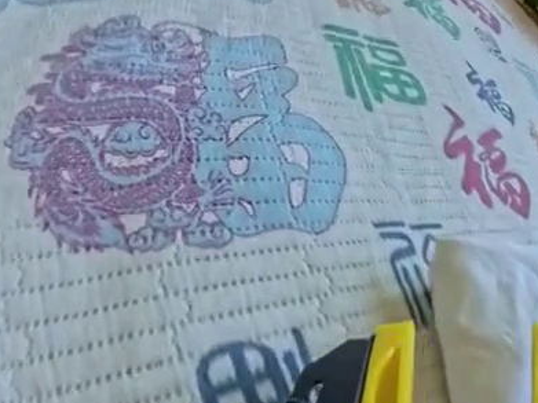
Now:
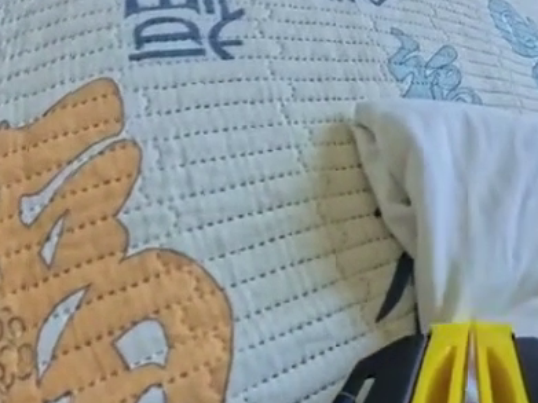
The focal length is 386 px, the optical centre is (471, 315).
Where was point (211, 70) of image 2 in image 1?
out of view
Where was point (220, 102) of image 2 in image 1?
out of view
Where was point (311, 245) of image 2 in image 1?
out of view
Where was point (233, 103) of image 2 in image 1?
out of view
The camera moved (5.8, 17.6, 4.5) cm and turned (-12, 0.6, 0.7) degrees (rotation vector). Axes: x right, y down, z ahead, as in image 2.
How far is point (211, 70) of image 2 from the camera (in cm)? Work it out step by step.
In image 1: out of view, so can't triangulate
Depth by eye ≈ 14.6 cm
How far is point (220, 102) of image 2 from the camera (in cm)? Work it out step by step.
In image 1: out of view, so can't triangulate
Depth by eye ≈ 15.0 cm
